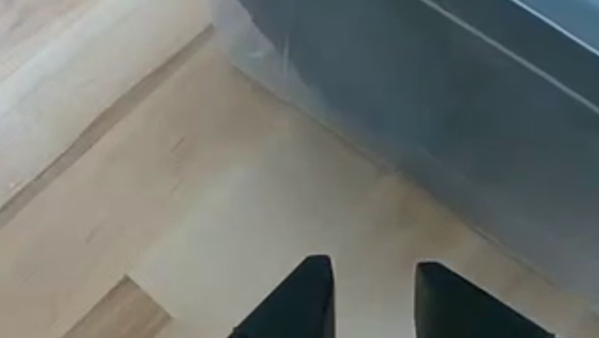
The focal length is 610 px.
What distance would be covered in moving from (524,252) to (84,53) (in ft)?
0.605

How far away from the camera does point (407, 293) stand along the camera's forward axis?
0.220 meters

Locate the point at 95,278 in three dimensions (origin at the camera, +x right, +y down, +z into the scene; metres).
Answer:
(-0.071, 0.038, 0.216)

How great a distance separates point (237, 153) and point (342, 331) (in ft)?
0.252

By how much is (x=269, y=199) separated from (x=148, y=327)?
0.204 feet

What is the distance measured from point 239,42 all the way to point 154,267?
0.087 metres

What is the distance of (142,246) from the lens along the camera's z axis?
0.723 feet

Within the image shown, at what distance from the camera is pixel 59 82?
241 mm

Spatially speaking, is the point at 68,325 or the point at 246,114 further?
the point at 246,114

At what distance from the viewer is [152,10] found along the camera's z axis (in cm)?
25.4

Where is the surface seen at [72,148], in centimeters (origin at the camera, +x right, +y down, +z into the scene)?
(-8.4, -0.8, 23.2)

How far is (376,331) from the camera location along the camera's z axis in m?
0.215

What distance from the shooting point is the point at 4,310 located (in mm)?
210

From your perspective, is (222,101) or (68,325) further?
(222,101)

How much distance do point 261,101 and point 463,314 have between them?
0.173 m

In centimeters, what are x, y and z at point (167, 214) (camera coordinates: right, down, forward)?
(-4.8, 1.7, 22.5)

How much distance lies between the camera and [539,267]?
0.717 ft

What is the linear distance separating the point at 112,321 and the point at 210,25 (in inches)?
4.81

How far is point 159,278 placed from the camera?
21.7 centimetres

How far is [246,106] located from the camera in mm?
242
